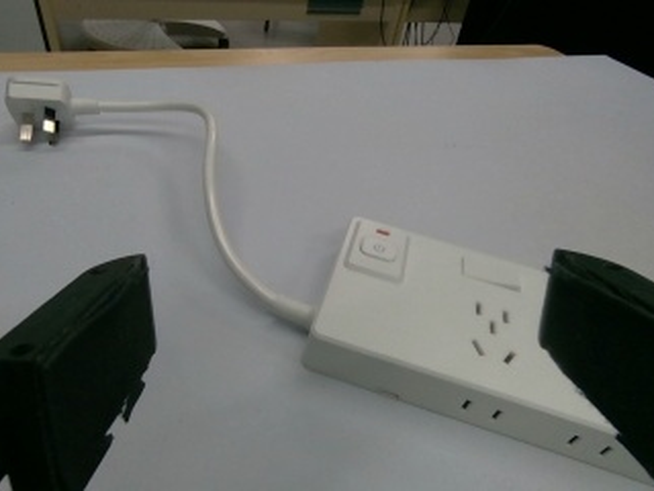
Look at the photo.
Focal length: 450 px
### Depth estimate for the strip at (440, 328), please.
Its depth is about 19.8 centimeters.

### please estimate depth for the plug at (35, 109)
27.2 centimeters, roughly.

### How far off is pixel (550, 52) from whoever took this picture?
Approximately 70.1 centimeters.

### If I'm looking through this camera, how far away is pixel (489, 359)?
Looks like 19.2 centimeters.

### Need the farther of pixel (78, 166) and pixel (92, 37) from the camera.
Probably pixel (92, 37).

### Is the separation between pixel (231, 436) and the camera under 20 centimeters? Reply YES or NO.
YES.

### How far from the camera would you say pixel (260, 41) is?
Around 211.6 centimeters.

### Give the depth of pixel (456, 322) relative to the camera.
I'd estimate 20.3 centimeters.

